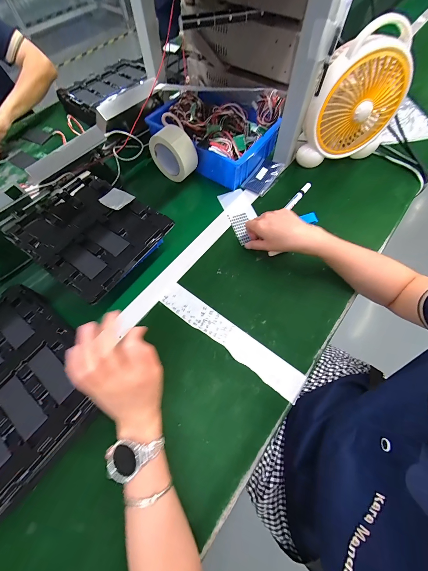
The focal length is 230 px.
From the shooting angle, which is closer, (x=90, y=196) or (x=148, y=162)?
(x=90, y=196)

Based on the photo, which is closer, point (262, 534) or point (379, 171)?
point (262, 534)

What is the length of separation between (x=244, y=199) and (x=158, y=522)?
1.919 feet

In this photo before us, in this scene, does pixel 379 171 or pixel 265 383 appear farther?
pixel 379 171

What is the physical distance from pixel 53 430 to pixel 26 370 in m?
0.106

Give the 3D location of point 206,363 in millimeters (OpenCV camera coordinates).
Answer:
(-12, 135, 404)

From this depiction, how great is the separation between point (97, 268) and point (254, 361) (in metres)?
0.324

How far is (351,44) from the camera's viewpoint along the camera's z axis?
1.413 ft

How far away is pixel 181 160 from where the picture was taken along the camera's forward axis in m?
0.539

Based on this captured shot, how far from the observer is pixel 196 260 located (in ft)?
1.656

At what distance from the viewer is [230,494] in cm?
32.7

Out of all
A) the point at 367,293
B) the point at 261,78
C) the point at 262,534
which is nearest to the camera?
the point at 367,293

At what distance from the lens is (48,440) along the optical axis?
0.320 meters

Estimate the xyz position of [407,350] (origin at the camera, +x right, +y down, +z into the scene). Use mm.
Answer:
(415, 139, 498)

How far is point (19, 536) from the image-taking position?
313 mm

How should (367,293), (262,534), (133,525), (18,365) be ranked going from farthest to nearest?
(262,534), (367,293), (18,365), (133,525)

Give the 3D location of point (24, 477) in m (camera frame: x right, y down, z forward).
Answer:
(-0.249, 0.252, 0.305)

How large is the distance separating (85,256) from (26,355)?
188mm

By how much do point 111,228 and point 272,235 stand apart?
312 mm

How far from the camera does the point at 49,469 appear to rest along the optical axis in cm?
35.2

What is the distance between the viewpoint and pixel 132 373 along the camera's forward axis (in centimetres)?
27.9

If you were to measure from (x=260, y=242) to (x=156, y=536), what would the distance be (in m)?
0.447

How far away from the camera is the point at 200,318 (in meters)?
0.443
